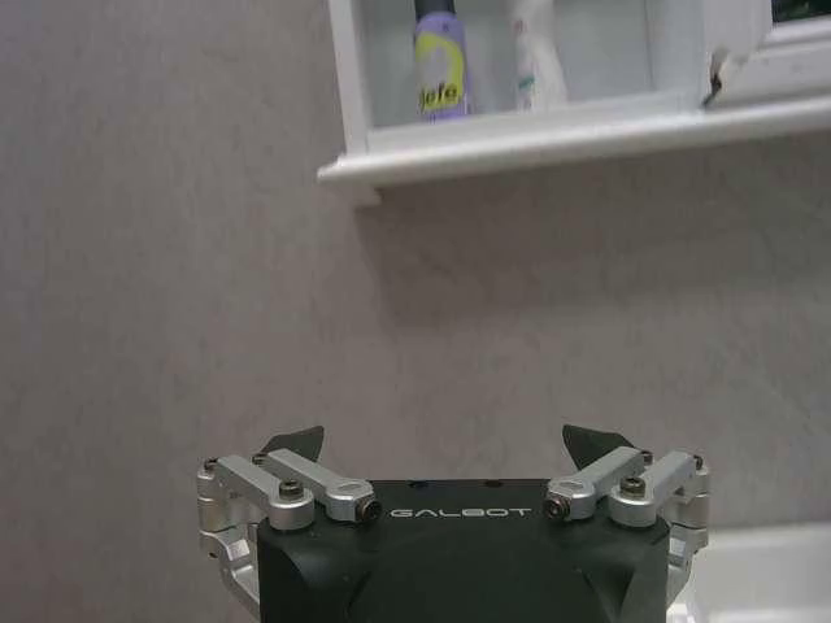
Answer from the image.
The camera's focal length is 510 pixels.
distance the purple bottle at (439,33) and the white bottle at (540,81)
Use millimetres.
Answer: 95 mm
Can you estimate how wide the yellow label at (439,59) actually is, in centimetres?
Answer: 3.6 cm
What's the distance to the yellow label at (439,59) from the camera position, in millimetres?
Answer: 423 mm
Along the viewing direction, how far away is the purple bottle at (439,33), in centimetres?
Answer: 42.1 cm
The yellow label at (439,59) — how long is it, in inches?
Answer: 2.3 in
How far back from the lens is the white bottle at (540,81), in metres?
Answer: 0.437 m
